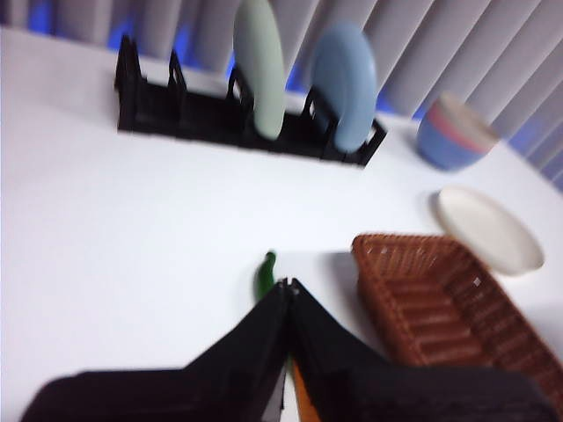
[request] Which of the basket at 449,308 and the white plate at 488,230 is the camera farther from?
[reply] Depth comparison of the basket at 449,308 and the white plate at 488,230: the farther is the white plate.
[request] Range to the cucumber at 265,273? Roughly is fine.
[reply] As far as I can tell, the cucumber at 265,273 is 17 inches from the camera.
[request] Does the gap between the lens and the surface at 53,24 exceed 33 inches? Yes or no?
[reply] no
[request] Report the depth value at the surface at 413,77. Roughly is fine.
[reply] Seen from the camera, the surface at 413,77 lies at a depth of 37 inches.
[request] How far does the surface at 500,198 lie from the point of view of this shot? Roughly is fine.
[reply] The distance between the camera and the surface at 500,198 comes out to 34 inches.
